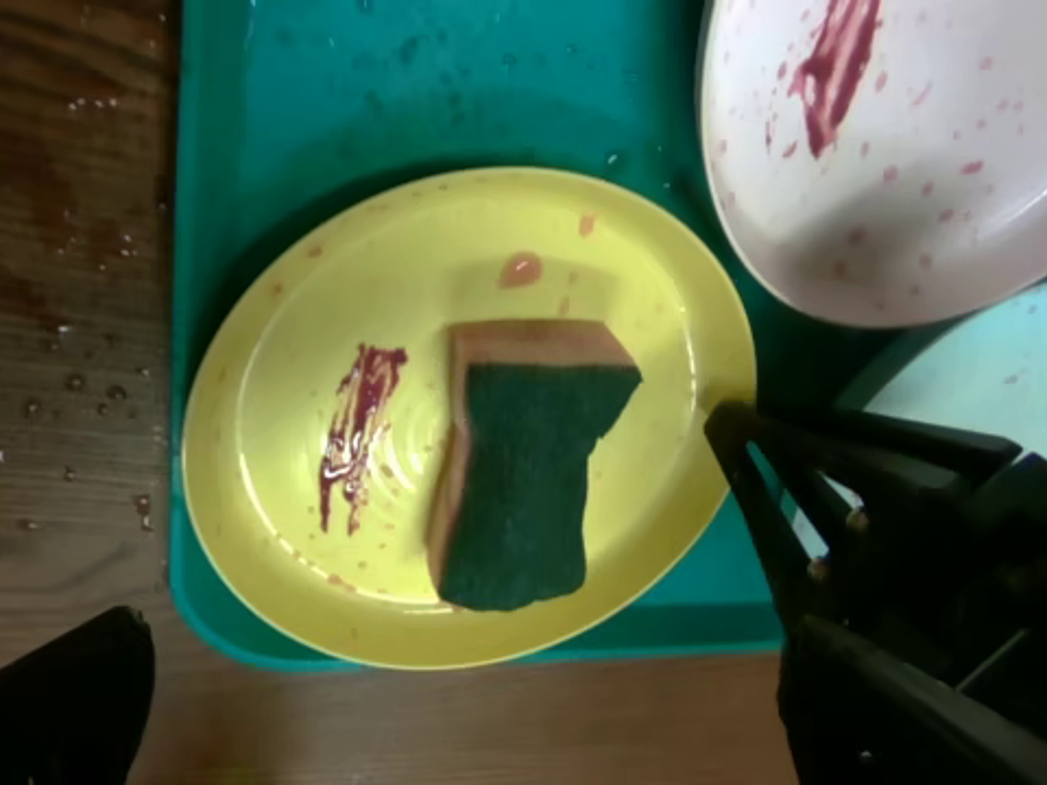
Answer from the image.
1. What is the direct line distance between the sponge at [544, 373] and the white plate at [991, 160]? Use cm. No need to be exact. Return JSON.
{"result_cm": 17}
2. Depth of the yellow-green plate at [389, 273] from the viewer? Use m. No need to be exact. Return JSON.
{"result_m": 0.21}
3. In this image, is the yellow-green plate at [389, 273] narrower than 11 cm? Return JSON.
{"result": false}
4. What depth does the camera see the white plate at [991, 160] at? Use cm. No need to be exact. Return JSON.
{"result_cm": 23}
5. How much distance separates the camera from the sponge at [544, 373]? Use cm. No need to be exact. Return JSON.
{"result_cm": 21}
